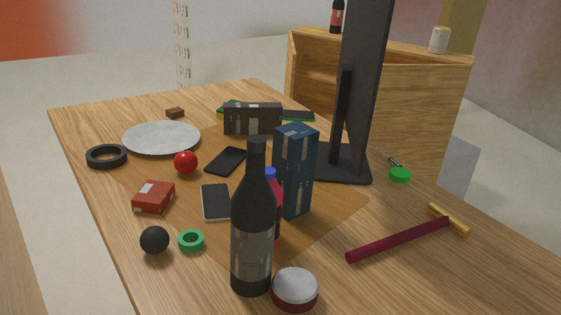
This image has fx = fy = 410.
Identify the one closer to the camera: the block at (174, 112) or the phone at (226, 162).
The phone.

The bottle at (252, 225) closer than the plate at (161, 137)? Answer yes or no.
Yes.

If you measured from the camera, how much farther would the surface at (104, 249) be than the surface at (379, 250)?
1255 mm.

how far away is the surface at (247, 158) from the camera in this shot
617 mm.

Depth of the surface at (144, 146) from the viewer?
1163 mm.

